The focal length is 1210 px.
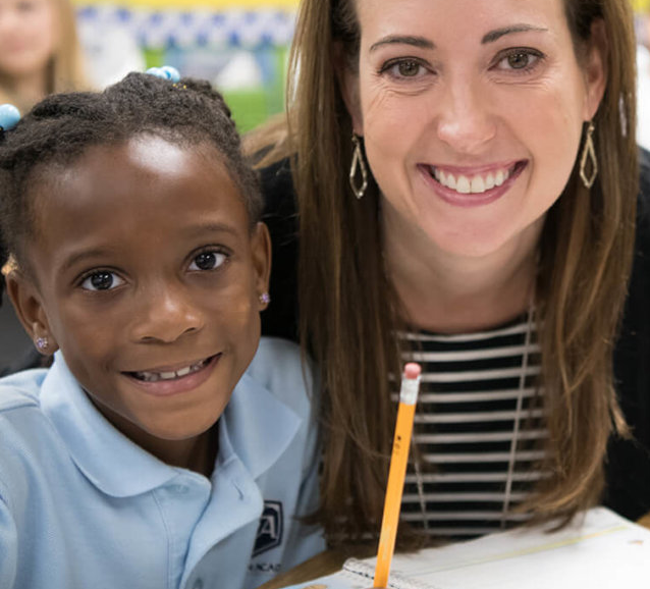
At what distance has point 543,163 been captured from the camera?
120 centimetres

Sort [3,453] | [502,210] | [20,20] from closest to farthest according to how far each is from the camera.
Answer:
[3,453] < [502,210] < [20,20]

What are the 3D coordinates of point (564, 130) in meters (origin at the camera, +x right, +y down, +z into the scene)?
(0.24, -0.16, 1.20)

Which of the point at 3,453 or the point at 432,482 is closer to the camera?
the point at 3,453

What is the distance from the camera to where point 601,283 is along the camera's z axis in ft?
4.34

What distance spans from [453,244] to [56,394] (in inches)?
16.6

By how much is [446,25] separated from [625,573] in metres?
0.53

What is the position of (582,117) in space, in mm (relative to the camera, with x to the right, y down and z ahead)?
(267, -183, 1260)

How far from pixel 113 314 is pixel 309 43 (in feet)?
1.34

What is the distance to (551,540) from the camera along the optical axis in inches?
46.9

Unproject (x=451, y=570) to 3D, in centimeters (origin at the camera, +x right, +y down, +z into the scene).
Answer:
(12, 25, 111)

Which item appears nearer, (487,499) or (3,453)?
(3,453)

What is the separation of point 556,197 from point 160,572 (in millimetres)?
542

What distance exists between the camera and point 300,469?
4.15ft

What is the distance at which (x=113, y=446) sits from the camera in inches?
43.0

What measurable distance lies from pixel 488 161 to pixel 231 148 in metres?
0.25

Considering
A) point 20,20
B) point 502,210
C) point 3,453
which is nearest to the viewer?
point 3,453

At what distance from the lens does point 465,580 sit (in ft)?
3.54

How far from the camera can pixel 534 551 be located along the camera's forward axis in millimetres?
1159

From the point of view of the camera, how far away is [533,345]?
1.37m

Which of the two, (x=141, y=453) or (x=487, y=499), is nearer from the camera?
(x=141, y=453)

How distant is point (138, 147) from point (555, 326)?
1.70 feet

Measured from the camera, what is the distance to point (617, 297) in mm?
1333
